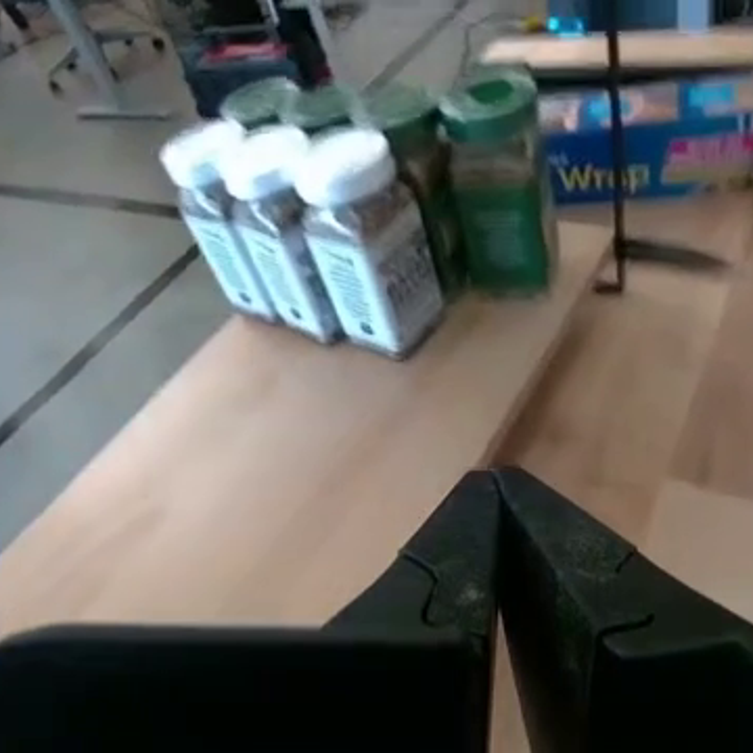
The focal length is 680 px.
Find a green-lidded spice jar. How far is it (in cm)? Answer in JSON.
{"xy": [500, 180], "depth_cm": 31.0}
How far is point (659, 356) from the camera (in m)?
0.37
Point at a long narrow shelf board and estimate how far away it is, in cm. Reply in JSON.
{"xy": [249, 500], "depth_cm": 31.2}
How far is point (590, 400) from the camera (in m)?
0.36
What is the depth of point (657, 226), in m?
0.45
